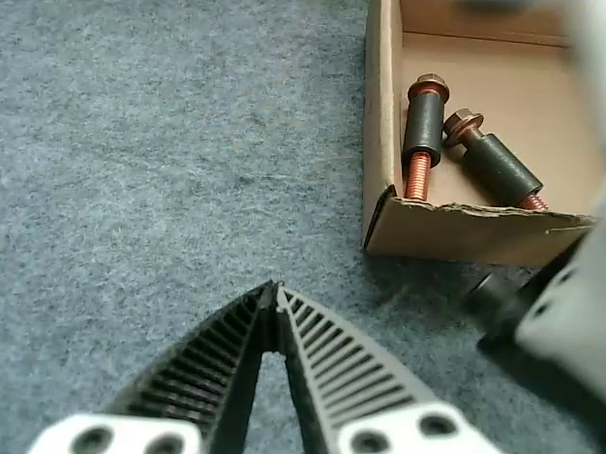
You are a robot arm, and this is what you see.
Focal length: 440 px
is pixel (203, 193) nearer to camera compared to pixel (521, 25)
Reply YES or NO.

YES

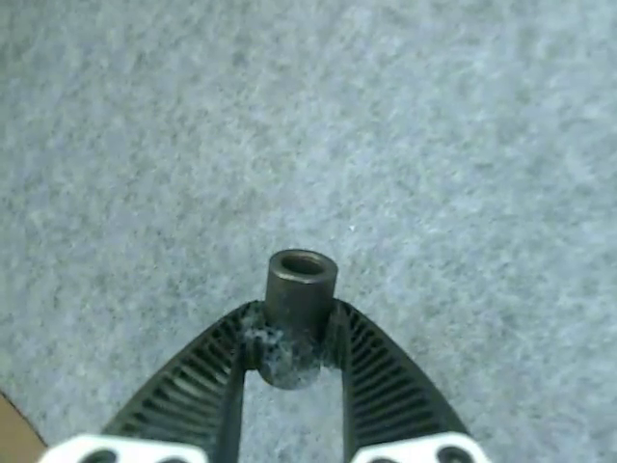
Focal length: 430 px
is the dark sleeve at (301, 282) nearer to camera compared to the grey bench at (434, 145)
Reply YES or NO.

YES

